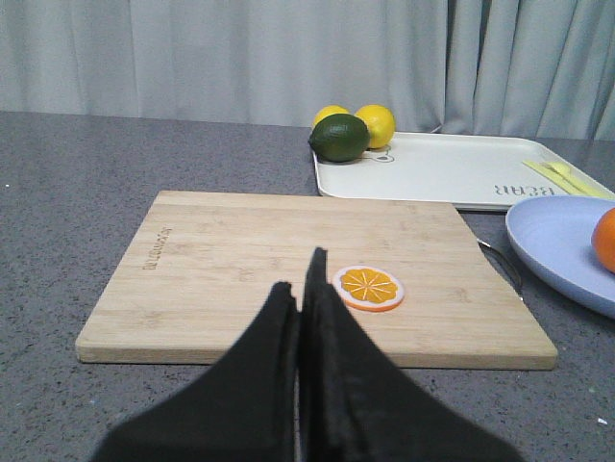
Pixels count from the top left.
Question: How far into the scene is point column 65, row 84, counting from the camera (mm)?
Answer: 794 mm

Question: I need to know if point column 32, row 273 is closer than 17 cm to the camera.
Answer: no

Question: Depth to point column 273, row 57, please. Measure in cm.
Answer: 78.7 cm

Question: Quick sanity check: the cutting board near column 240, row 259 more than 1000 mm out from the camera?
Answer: no

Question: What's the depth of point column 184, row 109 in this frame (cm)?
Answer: 82.0 cm

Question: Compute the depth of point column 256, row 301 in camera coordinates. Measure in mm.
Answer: 362 mm

